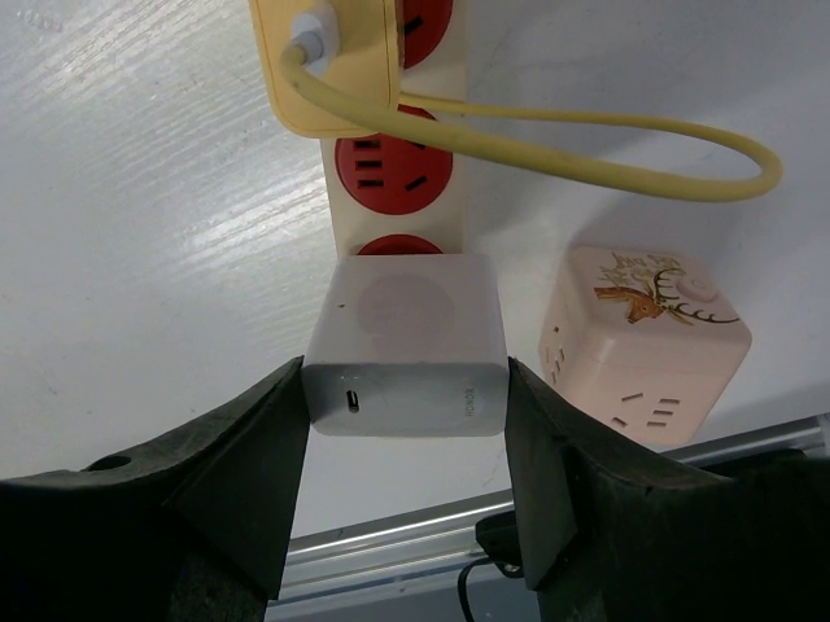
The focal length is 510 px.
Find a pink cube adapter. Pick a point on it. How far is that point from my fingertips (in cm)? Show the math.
Where the fingertips would meet: pixel (406, 372), depth ≈ 14.9 cm
Pink cube adapter: pixel (642, 345), depth ≈ 16.8 cm
Forward = object depth - fingertip depth = 16.8 - 14.9 = 1.9 cm
Right of the fingertips ≈ 7.7 cm
Down from the fingertips ≈ -0.6 cm
Distance = sqrt(forward^2 + right^2 + down^2) = sqrt(1.9^2 + 7.7^2 + (-0.6)^2) = 8.0 cm
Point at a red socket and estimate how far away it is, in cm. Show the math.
Position in the image: (397, 175)
Edge pixels: (337, 170), (449, 179)
Apparent size = sqrt((449 - 337)^2 + (179 - 170)^2) = 112 px
Real size ≈ 3.6 cm
Distance = focal length * real size / apparent size = 510 * 3.6 / 112 = 16.4 cm
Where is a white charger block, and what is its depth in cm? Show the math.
Position in the image: (405, 345)
Edge pixels: (310, 345), (505, 345)
Apparent size = 505 - 310 = 195 px
Real size ≈ 5.2 cm
Distance = focal length * real size / apparent size = 510 * 5.2 / 195 = 13.6 cm
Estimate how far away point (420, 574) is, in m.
0.38
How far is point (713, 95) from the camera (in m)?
0.17
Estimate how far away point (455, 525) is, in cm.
33.8
